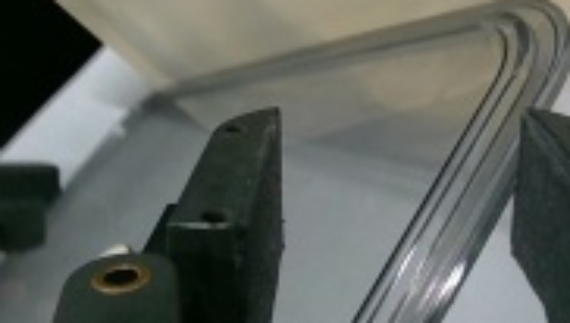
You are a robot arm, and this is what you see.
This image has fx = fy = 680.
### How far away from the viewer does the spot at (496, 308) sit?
17.0 centimeters.

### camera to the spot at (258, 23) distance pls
24.2 centimeters.

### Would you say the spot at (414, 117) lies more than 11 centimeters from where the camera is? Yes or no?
Yes.

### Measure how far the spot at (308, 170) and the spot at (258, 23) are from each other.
5.7 centimeters.

